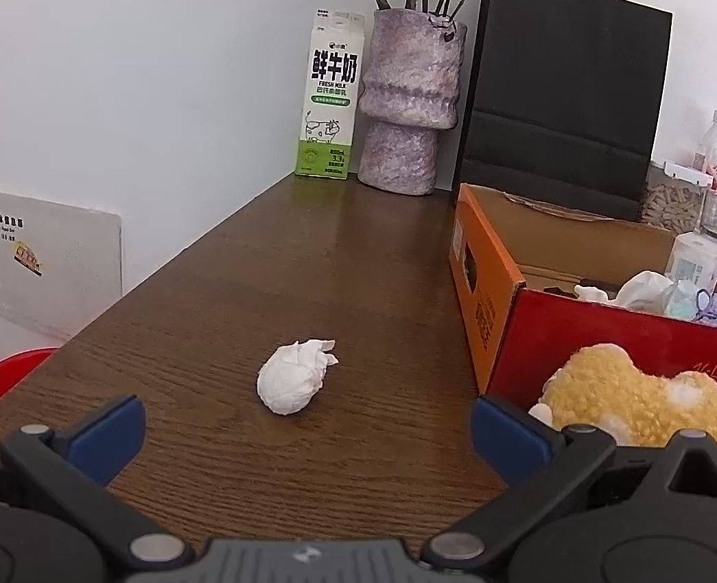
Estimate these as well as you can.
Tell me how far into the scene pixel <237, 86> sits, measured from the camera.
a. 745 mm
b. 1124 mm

a

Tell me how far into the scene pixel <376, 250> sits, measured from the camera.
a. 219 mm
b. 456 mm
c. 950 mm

b

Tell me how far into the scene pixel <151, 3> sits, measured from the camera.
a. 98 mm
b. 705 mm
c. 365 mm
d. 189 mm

b

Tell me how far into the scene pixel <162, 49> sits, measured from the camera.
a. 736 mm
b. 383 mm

a

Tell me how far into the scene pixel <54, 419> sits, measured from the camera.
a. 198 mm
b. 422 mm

a

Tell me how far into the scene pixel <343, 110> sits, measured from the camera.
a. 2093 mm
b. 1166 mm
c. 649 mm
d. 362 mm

c

